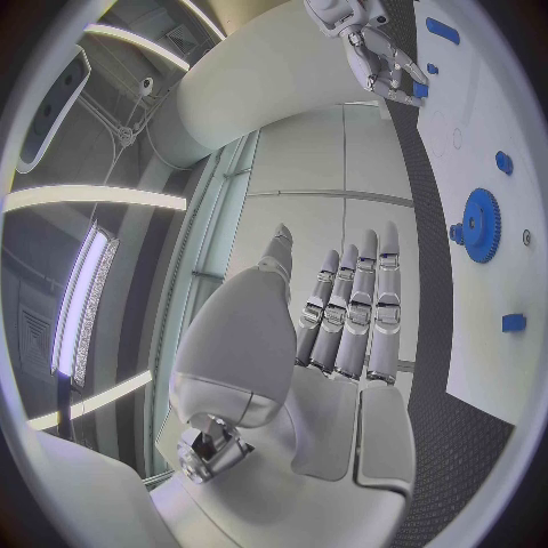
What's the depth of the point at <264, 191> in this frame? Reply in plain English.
Its depth is about 1.29m.

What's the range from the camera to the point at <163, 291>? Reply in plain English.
Maybe 1.49m.

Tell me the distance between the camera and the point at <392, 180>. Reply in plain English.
Approximately 0.86m.

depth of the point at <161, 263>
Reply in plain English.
About 1.57m from the camera.

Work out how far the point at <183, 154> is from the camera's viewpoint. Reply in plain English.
Somewhere near 1.48m.

